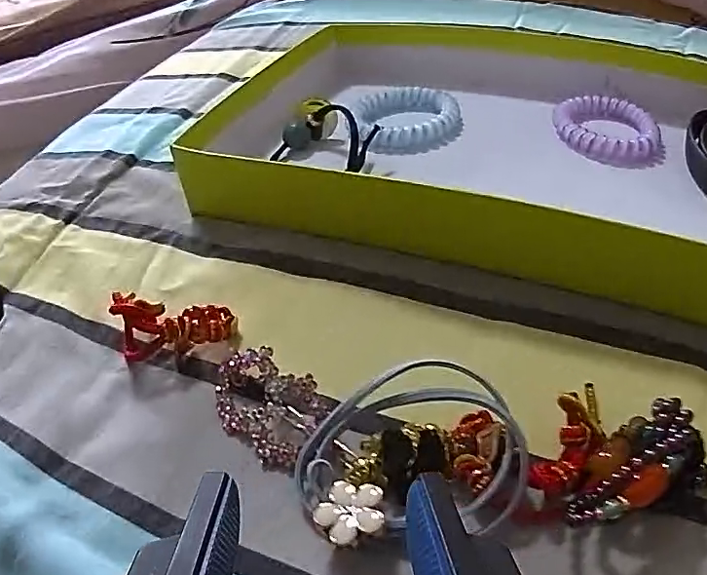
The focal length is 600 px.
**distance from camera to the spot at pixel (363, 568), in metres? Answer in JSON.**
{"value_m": 0.135}

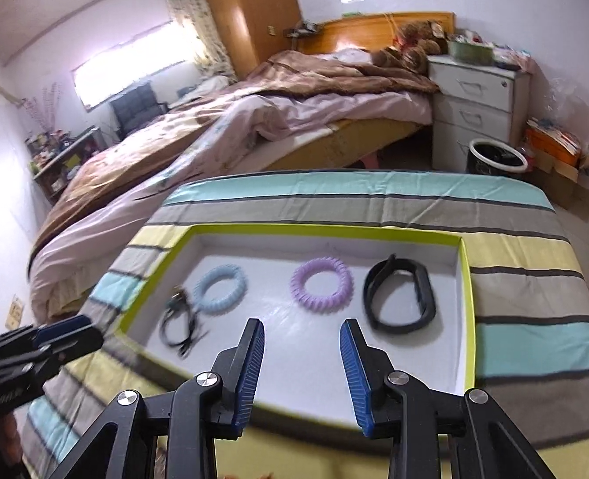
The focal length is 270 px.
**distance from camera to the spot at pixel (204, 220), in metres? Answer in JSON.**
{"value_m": 0.361}

